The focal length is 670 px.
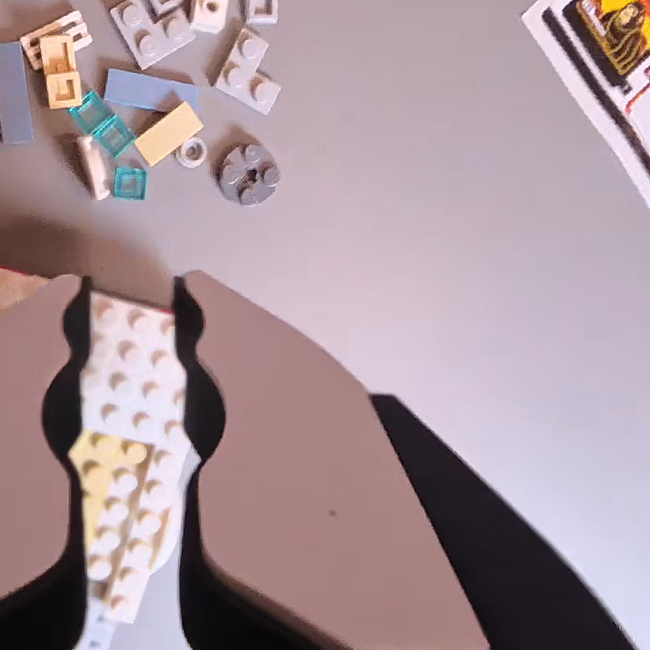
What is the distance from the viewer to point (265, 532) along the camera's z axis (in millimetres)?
76

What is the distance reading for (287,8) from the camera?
180 mm

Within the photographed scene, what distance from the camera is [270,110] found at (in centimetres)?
18.3

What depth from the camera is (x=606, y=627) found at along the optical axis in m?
0.07

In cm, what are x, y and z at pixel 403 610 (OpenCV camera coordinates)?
(0.6, 2.8, 7.1)

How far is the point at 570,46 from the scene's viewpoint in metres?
0.21

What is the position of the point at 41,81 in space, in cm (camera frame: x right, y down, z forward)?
(-7.1, -6.1, 15.6)

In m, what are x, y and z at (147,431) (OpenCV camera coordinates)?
(-0.044, 0.026, 0.159)

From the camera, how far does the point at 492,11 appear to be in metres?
0.20

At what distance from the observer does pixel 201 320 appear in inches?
4.37

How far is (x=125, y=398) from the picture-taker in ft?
0.51

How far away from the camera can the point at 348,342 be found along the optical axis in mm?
203
